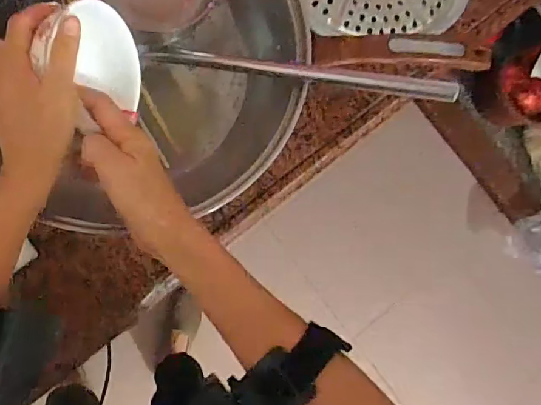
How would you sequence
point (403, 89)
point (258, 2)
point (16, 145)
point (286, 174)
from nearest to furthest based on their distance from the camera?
1. point (16, 145)
2. point (403, 89)
3. point (258, 2)
4. point (286, 174)

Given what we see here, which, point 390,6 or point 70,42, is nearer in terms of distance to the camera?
point 70,42

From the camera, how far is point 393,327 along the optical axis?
62.52 inches

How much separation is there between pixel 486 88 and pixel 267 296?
1.170 m

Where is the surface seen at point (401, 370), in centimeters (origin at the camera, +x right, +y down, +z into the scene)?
(35.7, 48.6, 153.3)

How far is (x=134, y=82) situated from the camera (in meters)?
0.414

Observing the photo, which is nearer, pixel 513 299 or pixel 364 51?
pixel 364 51

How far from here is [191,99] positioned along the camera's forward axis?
1.620ft

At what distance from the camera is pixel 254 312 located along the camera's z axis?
1.069 feet

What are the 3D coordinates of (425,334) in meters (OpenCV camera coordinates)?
(0.422, 0.376, 1.528)

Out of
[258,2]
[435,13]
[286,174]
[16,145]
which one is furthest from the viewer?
[435,13]

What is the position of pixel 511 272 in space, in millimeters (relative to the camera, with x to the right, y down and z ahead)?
(582, 170, 1366)

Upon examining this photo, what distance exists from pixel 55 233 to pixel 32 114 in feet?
0.570

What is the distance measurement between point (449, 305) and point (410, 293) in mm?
110

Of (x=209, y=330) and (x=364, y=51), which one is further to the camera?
(x=364, y=51)

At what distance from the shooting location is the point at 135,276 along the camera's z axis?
471 millimetres

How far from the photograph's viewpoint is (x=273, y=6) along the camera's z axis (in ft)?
1.506

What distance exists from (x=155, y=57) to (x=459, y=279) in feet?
3.979

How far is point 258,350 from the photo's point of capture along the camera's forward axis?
0.320 meters

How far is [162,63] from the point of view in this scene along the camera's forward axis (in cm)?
47.6

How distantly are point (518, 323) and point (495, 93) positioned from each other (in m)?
0.588

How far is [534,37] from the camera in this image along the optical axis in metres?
1.148

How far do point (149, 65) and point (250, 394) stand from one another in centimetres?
32.8
